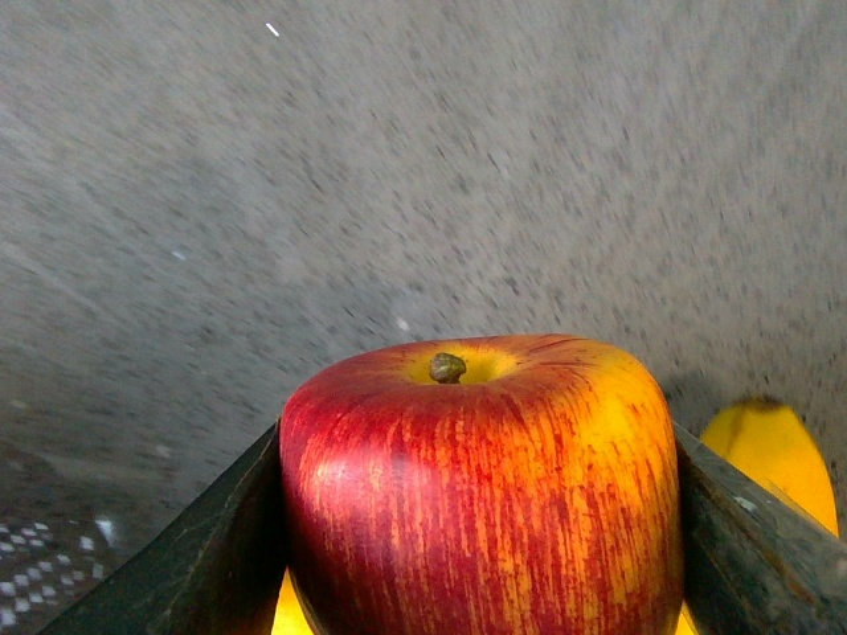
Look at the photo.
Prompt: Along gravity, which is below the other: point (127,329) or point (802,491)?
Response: Point (127,329)

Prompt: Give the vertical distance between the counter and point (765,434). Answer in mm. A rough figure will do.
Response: Roughly 29 mm

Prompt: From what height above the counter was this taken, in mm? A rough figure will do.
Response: Roughly 178 mm

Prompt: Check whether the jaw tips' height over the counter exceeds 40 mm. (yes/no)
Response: Yes

